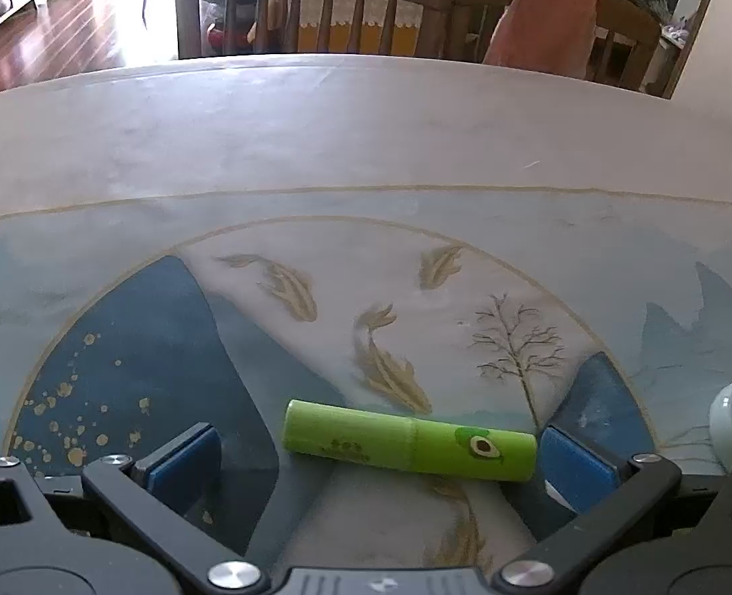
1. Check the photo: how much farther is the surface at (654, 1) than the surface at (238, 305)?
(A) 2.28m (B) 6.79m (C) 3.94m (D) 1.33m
A
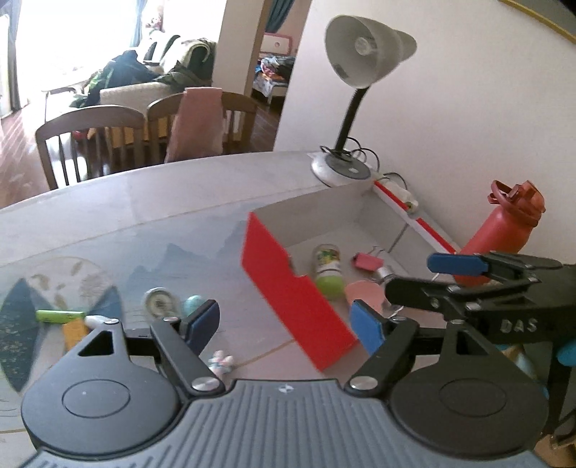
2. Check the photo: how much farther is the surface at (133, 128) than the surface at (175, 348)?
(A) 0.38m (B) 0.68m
B
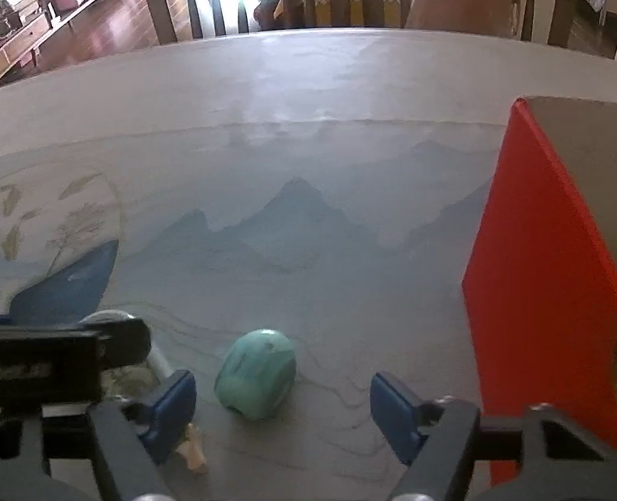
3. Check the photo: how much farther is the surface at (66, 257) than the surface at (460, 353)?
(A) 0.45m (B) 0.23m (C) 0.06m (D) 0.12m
C
